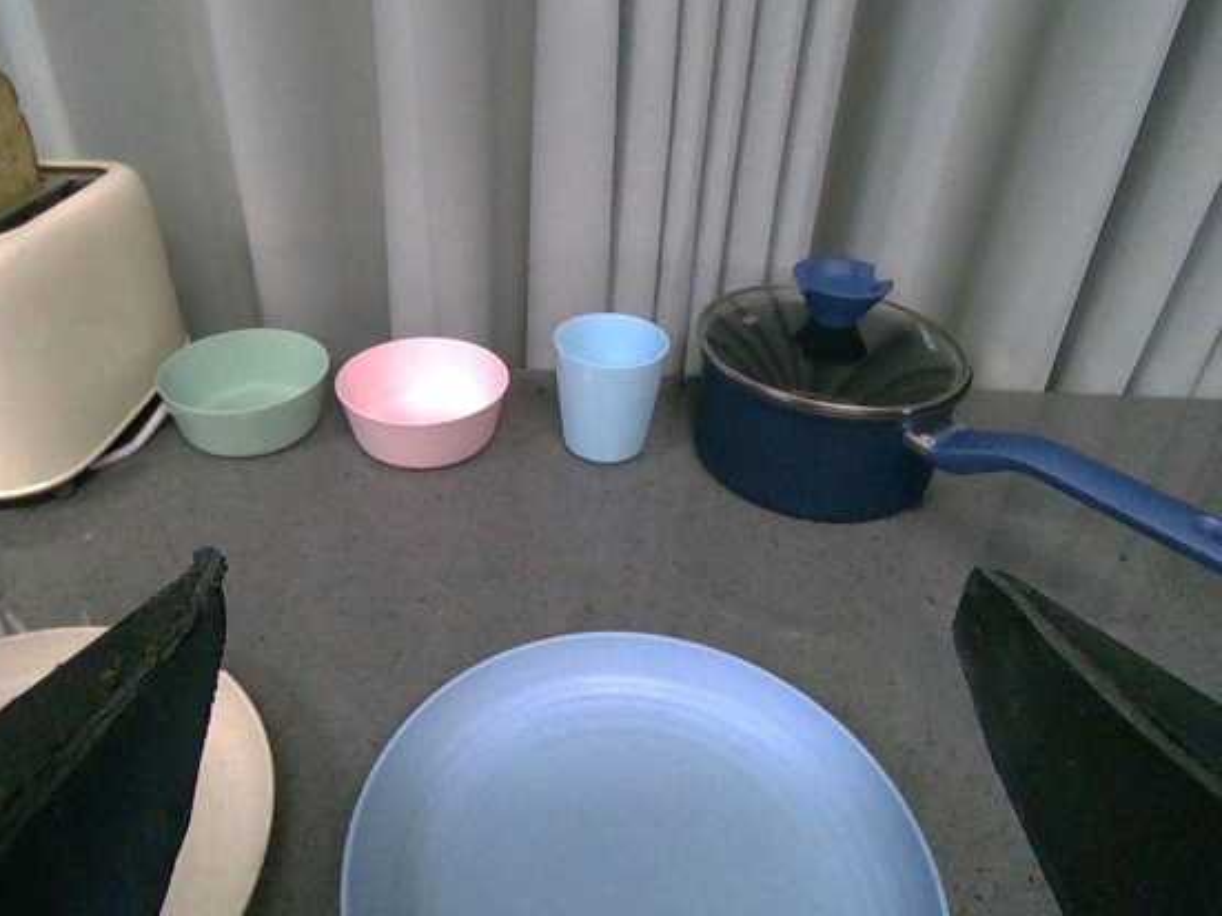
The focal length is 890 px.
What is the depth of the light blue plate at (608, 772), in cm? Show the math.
Actual size ≈ 20.9 cm
Edges: (371, 774), (886, 774)
Size in pixels = 886 - 371 = 515 px
Depth = focal length * actual size / size in pixels = 890 * 20.9 / 515 = 36.1 cm
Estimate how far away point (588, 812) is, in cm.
36.9
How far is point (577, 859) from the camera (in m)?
0.35
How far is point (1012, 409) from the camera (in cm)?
66.0
